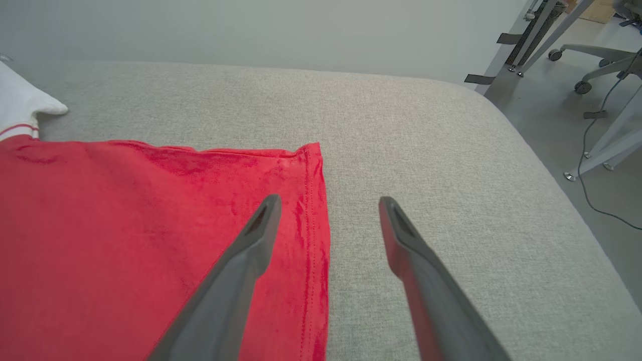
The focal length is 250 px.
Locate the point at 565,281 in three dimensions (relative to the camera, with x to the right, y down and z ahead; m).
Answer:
(0.195, 0.082, 0.187)

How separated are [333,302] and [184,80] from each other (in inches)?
11.44

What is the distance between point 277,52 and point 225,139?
1.071 ft

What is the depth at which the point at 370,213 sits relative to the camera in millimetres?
203

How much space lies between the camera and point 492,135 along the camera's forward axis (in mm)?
288

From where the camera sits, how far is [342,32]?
1.482ft

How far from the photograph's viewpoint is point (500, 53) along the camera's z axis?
473 millimetres

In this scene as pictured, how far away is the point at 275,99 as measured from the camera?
28.4 centimetres

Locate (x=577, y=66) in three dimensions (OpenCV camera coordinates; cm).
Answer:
(176.0, -76.7, 158.9)

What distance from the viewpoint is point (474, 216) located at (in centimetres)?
21.5

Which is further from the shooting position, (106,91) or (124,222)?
(106,91)

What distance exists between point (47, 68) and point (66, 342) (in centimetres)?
35.6

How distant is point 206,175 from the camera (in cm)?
20.6

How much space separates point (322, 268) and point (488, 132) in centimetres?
26.2

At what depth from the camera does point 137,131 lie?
227mm

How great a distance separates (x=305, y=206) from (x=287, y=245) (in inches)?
1.35

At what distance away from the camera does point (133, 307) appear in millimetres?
144

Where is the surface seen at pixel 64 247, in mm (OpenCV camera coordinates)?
(-172, 47, 159)

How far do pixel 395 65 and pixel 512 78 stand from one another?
4.492 feet

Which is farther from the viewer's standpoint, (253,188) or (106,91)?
(106,91)

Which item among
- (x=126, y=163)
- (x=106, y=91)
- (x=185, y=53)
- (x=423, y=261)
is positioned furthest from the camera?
(x=185, y=53)

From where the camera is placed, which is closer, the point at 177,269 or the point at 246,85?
the point at 177,269

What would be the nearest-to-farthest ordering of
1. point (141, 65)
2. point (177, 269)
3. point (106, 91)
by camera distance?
point (177, 269) → point (106, 91) → point (141, 65)
